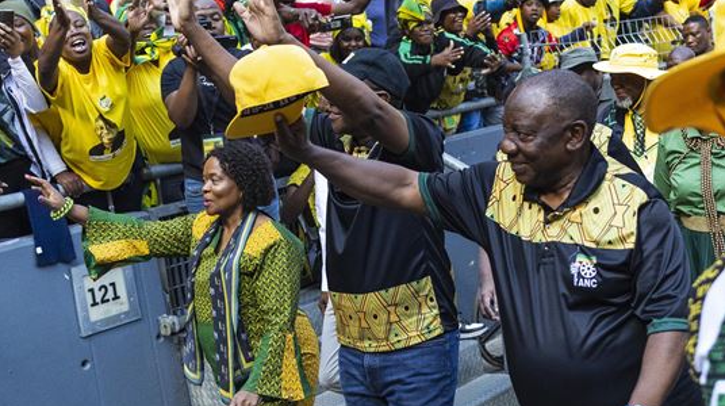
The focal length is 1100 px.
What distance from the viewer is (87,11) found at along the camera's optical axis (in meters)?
6.37

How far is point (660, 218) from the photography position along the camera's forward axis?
3.16 meters

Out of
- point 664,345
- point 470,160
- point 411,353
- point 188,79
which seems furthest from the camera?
point 470,160

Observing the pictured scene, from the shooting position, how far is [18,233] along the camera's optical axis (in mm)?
5606

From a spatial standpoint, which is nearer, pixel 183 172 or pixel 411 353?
pixel 411 353

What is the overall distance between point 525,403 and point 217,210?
186 centimetres

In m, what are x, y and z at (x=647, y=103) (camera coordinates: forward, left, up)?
(2.03, -0.52, 0.18)

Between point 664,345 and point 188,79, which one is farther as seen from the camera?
point 188,79

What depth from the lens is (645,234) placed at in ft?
10.2

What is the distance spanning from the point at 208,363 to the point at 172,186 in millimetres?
2050

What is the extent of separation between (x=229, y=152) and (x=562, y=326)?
205cm

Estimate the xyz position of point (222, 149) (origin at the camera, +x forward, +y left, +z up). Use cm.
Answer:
(474, 61, 23)

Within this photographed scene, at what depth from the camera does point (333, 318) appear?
5051 millimetres

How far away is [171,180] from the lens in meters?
6.49

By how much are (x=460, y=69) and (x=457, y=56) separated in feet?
1.44

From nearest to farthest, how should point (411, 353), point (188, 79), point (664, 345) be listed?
point (664, 345) < point (411, 353) < point (188, 79)

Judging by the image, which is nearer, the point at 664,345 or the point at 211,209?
the point at 664,345

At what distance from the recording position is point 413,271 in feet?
14.1

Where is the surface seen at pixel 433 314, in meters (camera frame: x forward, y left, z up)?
(4.32, -0.28, -0.44)

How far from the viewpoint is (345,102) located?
11.6ft

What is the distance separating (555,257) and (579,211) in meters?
0.16

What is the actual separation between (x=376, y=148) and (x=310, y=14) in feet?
11.4

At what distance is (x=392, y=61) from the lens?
436 cm
